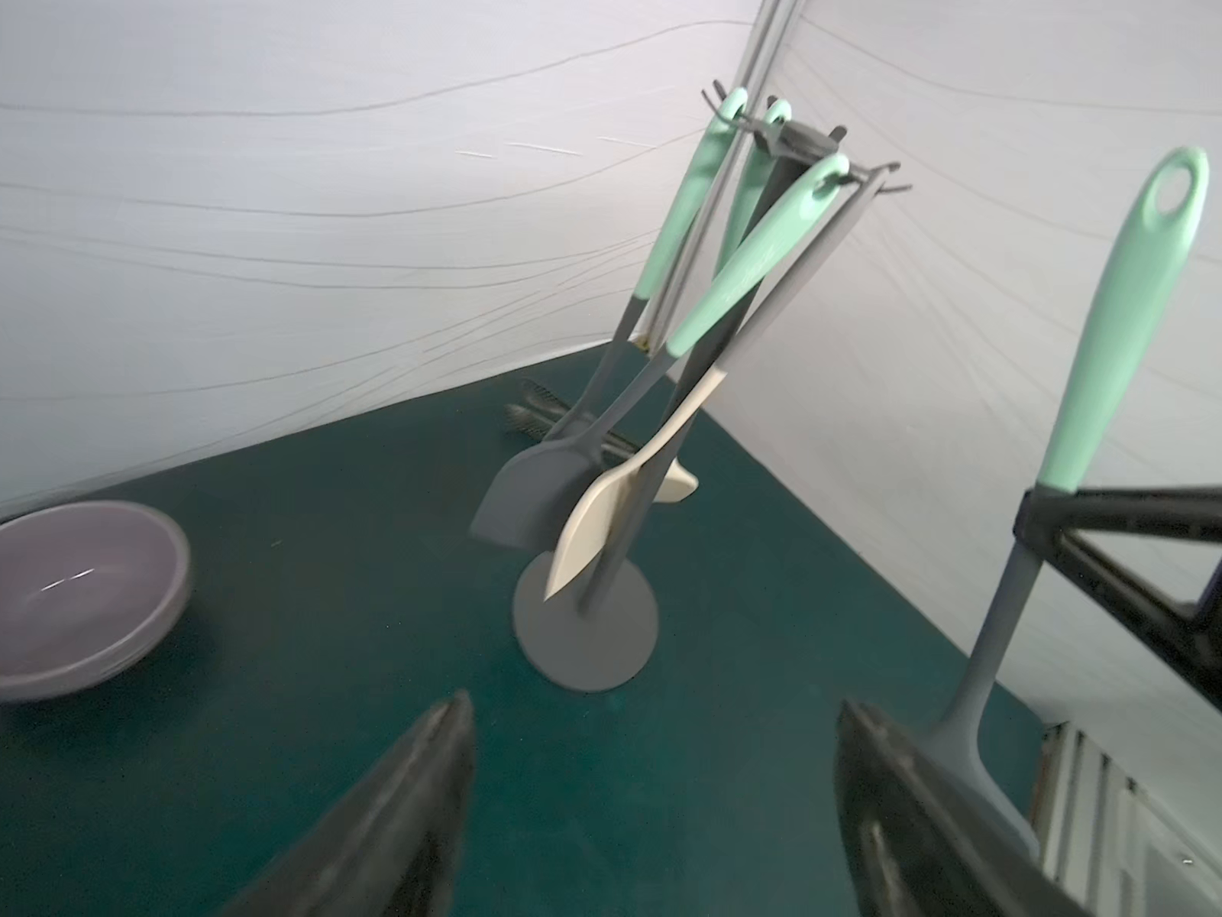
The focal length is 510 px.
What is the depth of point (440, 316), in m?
0.537
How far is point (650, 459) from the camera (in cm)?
34.0
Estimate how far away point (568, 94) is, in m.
0.476
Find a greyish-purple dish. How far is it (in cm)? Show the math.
Pixel: (59, 597)
Edges: (59, 506), (59, 695)
Apparent span = 695 - 506 = 189 px
Physical span ≈ 11.3 cm
Depth = focal length × physical span / apparent span = 510 × 11.3 / 189 = 30.5 cm
